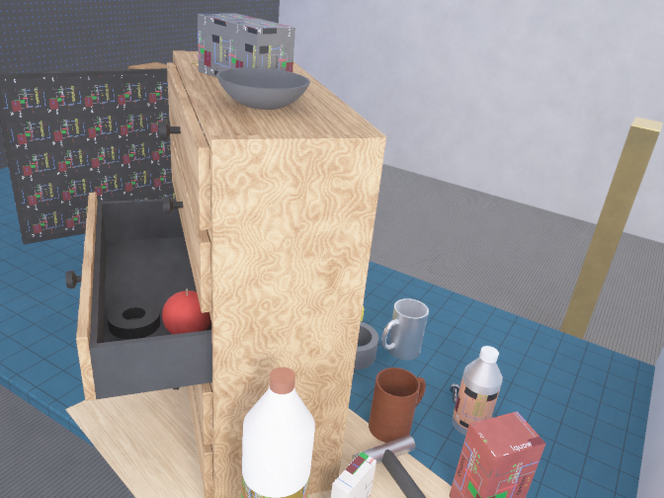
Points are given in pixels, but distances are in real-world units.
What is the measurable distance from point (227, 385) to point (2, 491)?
148.7 centimetres

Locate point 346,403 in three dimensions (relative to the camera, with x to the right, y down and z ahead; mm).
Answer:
(21, 222, 821)

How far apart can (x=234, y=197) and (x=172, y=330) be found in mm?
276

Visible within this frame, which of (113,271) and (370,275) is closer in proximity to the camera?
(113,271)

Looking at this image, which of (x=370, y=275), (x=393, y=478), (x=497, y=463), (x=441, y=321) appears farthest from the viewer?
(x=370, y=275)

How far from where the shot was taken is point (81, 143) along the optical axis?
3.882 ft

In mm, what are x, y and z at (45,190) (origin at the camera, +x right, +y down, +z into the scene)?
(-588, -121, 1184)

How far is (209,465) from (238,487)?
0.179ft

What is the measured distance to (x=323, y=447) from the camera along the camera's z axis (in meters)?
0.851

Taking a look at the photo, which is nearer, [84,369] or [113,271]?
[84,369]

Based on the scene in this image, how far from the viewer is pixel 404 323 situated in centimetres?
116.5

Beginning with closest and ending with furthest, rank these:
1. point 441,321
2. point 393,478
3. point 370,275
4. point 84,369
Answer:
point 84,369 → point 393,478 → point 441,321 → point 370,275

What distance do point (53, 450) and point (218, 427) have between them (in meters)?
1.476

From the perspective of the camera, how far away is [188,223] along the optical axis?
0.779 m

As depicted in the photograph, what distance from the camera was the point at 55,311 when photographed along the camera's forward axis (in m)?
1.244

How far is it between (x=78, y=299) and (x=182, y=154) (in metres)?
0.665

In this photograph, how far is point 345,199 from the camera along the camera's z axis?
657 mm

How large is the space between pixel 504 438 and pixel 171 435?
1.785 ft

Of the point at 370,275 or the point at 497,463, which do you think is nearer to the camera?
the point at 497,463

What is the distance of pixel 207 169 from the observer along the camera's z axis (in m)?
0.609

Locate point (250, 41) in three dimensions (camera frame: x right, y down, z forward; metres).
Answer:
(-0.106, -0.271, 0.745)

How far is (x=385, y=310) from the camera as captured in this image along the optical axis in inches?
53.62

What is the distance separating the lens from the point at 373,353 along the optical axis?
3.843 feet
